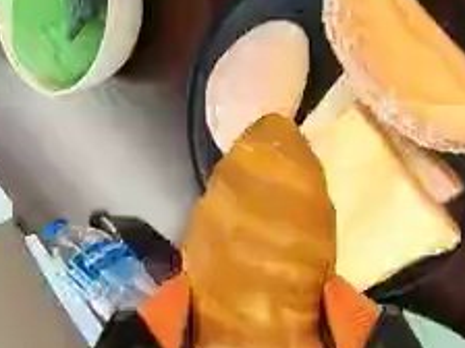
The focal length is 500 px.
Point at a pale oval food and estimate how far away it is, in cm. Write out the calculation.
Location: (258, 81)
Edge pixels: (206, 107), (307, 55)
Span in pixels = √((307 − 206)² + (107 − 55)²) = 114 px
Actual span ≈ 8.3 cm
Distance = focal length × actual span / span in pixels = 500 × 8.3 / 114 = 36.4 cm
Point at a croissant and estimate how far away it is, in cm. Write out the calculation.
Location: (258, 247)
Edge pixels: (187, 277), (326, 277)
Span in pixels = 326 − 187 = 139 px
Actual span ≈ 4.9 cm
Distance = focal length × actual span / span in pixels = 500 × 4.9 / 139 = 17.6 cm
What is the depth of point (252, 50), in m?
0.35
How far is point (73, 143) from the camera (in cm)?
56.2
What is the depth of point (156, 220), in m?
0.51
